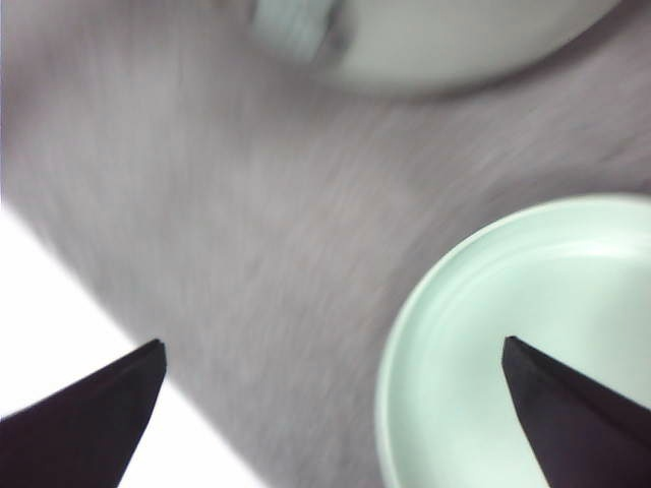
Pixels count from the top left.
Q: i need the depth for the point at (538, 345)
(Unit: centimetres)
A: 23.3 centimetres
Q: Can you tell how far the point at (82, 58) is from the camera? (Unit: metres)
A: 0.361 metres
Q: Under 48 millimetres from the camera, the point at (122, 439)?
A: nope
